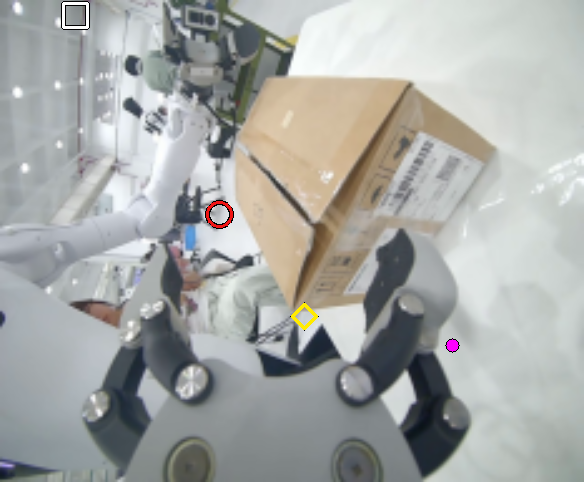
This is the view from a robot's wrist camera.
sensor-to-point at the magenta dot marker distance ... 24 cm.
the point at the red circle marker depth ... 345 cm.
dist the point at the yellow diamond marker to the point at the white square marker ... 770 cm.
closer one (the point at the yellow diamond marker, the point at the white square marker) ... The point at the yellow diamond marker.
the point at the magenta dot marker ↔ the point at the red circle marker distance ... 345 cm.
